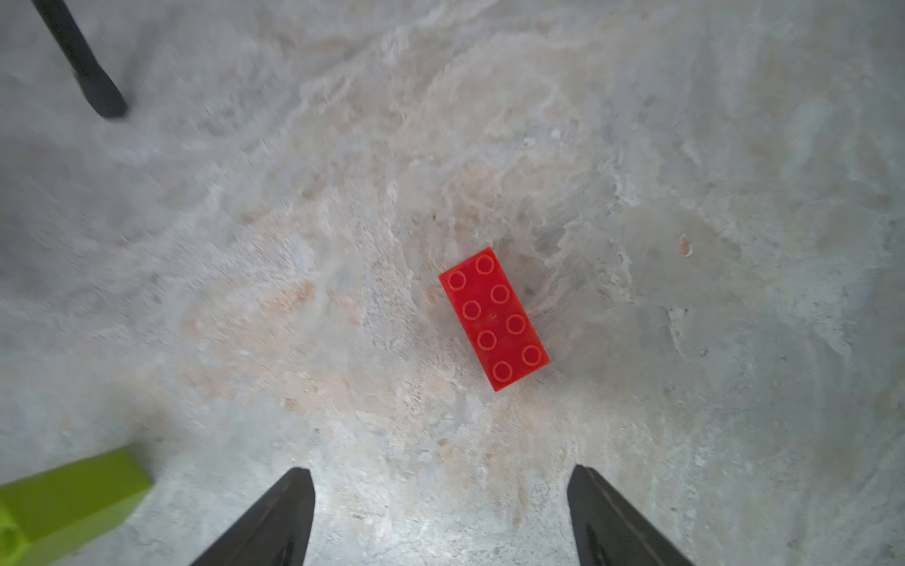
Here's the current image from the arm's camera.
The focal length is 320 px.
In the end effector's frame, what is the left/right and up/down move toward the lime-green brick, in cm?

The sideways and vertical offset from the gripper's axis to the lime-green brick is 19.7 cm to the left and 7.6 cm down.

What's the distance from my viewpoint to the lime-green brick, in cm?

As far as I can tell, the lime-green brick is 16.5 cm from the camera.

